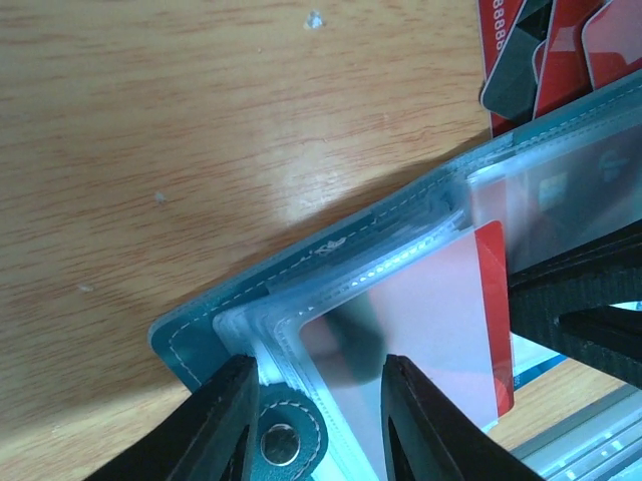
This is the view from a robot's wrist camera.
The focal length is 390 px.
For alignment with the red card at 612,37, how much vertical motion in the tool frame does the gripper need? Roughly is fine.
Up: 7 cm.

do i go right to grab the red card at 612,37?
Yes.

Teleop check — nudging the hand 10 cm forward, would it still be short of the red card at 612,37?
No.

